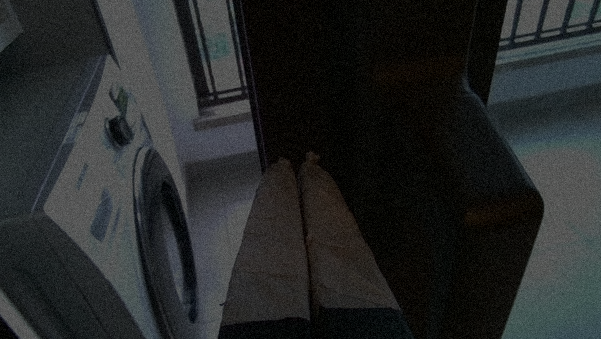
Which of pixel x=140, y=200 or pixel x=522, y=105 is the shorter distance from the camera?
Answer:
It looks like pixel x=140, y=200 is nearer.
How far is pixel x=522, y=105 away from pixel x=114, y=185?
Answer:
Around 2.14 meters.
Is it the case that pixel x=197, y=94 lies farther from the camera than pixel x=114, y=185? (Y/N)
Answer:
Y.
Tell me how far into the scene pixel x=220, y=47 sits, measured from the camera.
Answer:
Its depth is about 1.88 meters.
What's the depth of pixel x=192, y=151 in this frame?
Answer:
Looks like 1.97 meters.
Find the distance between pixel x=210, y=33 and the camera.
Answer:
I'd say 1.83 meters.
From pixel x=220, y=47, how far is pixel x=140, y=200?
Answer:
I get 1.27 meters.
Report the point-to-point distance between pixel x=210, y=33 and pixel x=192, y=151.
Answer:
My estimate is 0.54 meters.
